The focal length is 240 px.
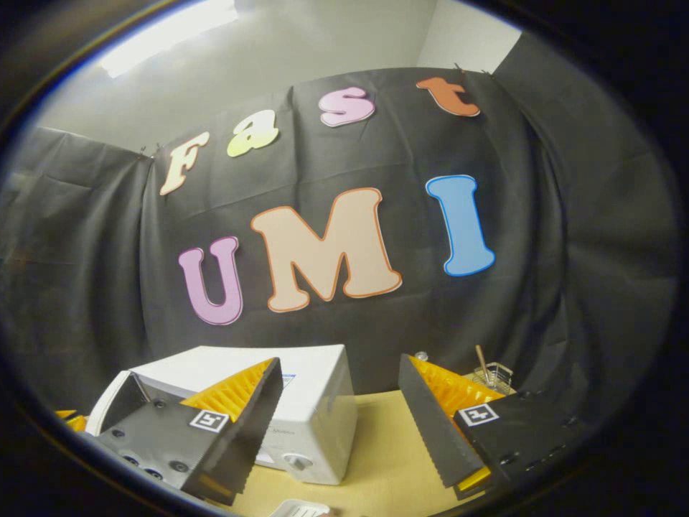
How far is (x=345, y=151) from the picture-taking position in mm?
634

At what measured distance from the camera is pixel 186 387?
10.04 inches

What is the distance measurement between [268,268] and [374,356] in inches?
15.84

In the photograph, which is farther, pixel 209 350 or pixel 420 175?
pixel 420 175

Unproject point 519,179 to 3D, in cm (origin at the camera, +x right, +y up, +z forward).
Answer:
(55.1, 28.3, 52.6)

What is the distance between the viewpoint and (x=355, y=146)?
2.069ft

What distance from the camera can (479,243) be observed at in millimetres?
546

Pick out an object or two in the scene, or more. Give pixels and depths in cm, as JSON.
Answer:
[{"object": "microwave", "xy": [313, 417], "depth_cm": 20.1}, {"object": "holder", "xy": [494, 373], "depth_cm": 40.1}]

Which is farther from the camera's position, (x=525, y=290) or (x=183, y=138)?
(x=183, y=138)

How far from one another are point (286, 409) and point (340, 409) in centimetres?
13.4

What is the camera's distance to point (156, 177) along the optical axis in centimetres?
81.0

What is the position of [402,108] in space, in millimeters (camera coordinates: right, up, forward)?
(203, 588, 621)

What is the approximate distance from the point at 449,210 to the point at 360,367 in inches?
21.38

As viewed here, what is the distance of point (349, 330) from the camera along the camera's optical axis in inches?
22.90

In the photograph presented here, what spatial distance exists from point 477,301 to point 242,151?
946 millimetres

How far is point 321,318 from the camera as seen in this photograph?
0.595 m

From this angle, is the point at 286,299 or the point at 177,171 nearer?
the point at 286,299

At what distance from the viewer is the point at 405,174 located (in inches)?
23.41
